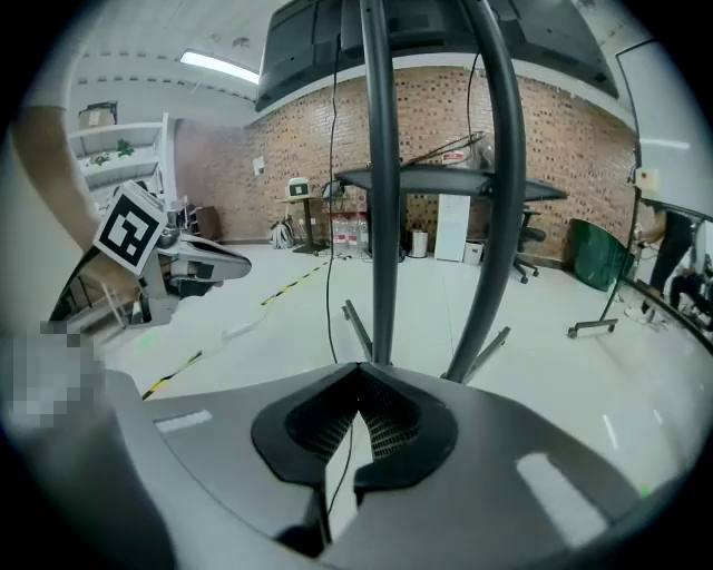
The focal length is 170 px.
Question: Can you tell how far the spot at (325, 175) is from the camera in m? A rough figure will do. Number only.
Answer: 2.1

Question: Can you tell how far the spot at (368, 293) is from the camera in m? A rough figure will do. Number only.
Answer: 1.1

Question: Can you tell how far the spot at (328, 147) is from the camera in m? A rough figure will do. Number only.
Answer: 2.0

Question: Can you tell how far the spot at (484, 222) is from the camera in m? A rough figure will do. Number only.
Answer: 1.6

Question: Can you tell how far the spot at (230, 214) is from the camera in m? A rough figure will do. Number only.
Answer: 3.2

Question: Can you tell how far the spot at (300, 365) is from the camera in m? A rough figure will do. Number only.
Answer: 0.6

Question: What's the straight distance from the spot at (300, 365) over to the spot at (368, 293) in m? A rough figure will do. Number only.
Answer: 0.6

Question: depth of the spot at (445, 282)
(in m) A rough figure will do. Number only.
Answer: 1.2

